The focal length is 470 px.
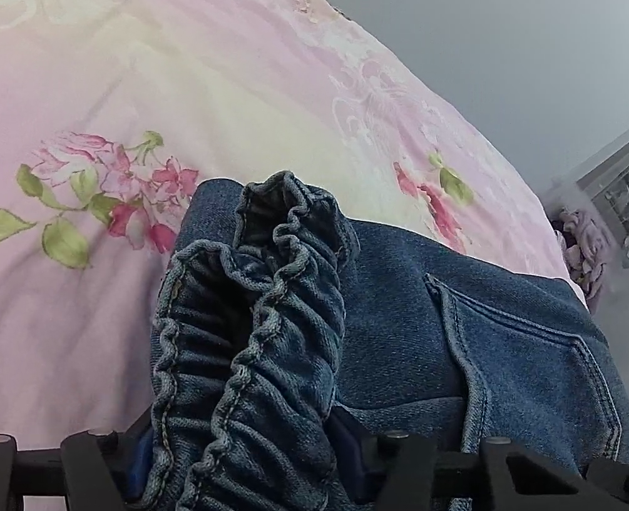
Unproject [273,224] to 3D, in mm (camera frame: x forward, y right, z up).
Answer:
(168, -15, 11)

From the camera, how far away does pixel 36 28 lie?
24.7cm

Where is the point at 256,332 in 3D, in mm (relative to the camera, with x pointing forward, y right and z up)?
(130, -16, -22)

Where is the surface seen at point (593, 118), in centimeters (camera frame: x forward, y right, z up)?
(171.8, 124.3, 62.3)

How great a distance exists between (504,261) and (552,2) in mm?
1417

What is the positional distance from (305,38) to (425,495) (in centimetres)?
51.1

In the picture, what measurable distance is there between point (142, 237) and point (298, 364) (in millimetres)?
134

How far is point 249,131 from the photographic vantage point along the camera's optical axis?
0.33m

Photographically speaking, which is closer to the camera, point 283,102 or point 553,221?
point 283,102

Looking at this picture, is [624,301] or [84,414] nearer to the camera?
[84,414]

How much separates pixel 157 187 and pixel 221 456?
177mm

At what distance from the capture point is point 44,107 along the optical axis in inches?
8.78

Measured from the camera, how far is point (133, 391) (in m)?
0.18

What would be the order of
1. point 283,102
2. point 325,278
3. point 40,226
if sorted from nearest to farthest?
1. point 325,278
2. point 40,226
3. point 283,102

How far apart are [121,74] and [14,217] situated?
0.14m

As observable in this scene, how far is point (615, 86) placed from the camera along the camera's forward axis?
5.168 feet

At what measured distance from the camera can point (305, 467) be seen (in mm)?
121

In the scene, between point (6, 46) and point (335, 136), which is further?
point (335, 136)

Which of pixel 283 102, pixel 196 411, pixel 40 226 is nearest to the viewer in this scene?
pixel 196 411

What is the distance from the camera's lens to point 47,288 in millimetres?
180

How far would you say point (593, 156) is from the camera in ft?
6.14

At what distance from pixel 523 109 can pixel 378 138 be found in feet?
5.12

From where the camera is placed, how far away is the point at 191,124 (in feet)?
0.97
